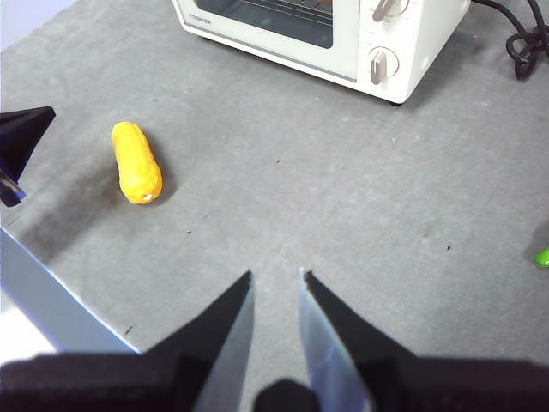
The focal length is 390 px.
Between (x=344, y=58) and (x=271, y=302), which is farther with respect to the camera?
(x=344, y=58)

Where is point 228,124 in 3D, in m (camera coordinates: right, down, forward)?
(-0.070, -0.107, 0.513)

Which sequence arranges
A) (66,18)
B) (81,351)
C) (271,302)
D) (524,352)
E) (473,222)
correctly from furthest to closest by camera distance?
(66,18), (473,222), (81,351), (524,352), (271,302)

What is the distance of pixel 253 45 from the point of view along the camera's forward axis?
53.8cm

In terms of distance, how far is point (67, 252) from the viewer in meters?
0.435

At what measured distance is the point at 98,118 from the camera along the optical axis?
546 mm

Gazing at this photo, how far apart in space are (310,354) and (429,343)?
0.305 metres

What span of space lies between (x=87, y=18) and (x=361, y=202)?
1.955 feet

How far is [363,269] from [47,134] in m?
0.464

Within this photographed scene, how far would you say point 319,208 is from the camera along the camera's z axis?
0.430 m

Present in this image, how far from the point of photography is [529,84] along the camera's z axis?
1.606 ft

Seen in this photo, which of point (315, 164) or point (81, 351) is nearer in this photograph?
point (81, 351)

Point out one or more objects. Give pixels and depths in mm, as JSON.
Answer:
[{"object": "yellow corn cob", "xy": [135, 162], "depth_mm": 445}, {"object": "oven", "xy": [403, 35], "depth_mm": 387}]

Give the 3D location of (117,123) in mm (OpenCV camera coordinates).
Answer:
(-226, -113, 537)

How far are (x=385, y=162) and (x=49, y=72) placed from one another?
0.538 meters

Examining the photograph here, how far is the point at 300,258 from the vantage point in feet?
1.315

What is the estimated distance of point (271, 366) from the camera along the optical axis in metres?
0.347

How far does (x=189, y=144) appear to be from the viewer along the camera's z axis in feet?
1.647
